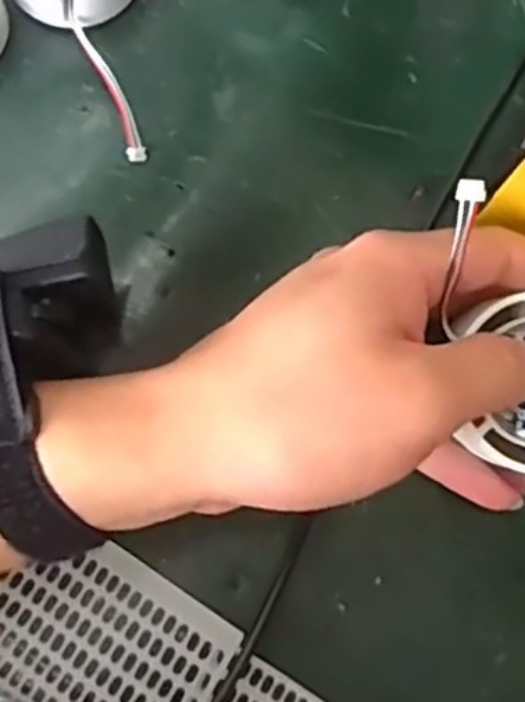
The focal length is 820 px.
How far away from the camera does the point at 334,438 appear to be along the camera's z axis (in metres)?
0.202

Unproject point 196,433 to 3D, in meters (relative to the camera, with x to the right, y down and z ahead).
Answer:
(-0.017, 0.020, 0.207)

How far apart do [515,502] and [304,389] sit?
0.105 m

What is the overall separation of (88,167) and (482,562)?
193 mm

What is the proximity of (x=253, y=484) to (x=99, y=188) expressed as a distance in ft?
0.470

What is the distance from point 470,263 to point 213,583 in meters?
0.131

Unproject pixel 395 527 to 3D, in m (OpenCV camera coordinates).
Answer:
(0.043, 0.057, 0.279)

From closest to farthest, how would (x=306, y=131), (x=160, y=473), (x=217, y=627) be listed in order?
(x=160, y=473), (x=217, y=627), (x=306, y=131)

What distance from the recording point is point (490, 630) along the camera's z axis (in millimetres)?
276

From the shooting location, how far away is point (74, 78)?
1.012 ft

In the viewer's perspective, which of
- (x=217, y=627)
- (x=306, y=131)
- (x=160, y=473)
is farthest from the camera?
(x=306, y=131)

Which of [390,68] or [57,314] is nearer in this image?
[57,314]

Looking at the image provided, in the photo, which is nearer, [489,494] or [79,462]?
[79,462]

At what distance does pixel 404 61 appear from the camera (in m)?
0.310

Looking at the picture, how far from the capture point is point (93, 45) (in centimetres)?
30.7

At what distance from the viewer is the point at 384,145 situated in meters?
0.306

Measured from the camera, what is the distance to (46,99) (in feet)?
1.008

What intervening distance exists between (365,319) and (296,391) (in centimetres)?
2.6

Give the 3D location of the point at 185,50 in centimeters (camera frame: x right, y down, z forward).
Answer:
(-3.0, -11.6, 30.8)

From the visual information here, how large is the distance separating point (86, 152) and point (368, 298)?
141mm

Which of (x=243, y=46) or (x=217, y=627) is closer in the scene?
(x=217, y=627)

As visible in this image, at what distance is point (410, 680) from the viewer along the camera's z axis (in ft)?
0.897

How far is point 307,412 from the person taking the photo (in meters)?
0.202
